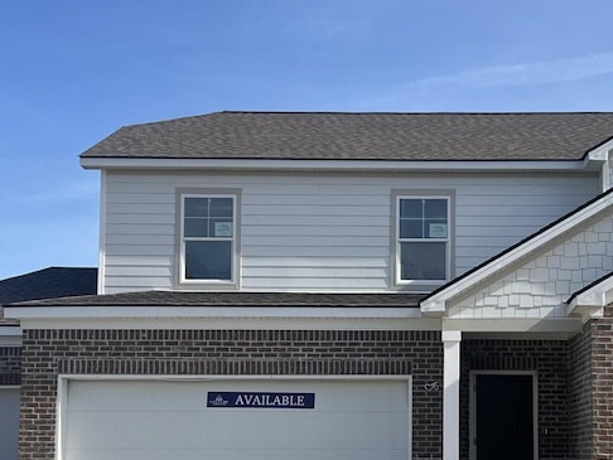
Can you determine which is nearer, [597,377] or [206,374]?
[597,377]

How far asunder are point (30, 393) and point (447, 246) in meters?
6.86

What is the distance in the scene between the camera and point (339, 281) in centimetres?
1773

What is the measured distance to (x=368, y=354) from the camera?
16156 mm

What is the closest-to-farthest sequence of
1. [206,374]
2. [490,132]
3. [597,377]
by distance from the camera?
[597,377]
[206,374]
[490,132]

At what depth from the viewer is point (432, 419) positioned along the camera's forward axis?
15.9 metres

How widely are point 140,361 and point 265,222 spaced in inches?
124

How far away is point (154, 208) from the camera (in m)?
18.1

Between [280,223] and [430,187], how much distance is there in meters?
2.54

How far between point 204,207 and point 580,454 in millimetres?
7323

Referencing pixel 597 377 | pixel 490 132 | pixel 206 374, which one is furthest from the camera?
pixel 490 132

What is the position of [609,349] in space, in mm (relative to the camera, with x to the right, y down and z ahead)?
(3993, 1570, 13907)

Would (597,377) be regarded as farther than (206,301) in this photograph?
No

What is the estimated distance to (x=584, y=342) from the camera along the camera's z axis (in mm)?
14735

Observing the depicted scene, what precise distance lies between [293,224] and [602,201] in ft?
17.2

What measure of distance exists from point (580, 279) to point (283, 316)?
4.42m

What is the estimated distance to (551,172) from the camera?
58.1ft

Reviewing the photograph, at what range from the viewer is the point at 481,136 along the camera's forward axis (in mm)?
19152

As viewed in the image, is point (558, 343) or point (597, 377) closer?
point (597, 377)

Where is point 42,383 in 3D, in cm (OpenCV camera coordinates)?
(-392, 231, 1659)

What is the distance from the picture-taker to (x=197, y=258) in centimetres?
1804

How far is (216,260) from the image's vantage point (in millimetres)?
18018

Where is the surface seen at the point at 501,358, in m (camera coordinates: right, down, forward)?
(3.04, 2.01, 16.67)
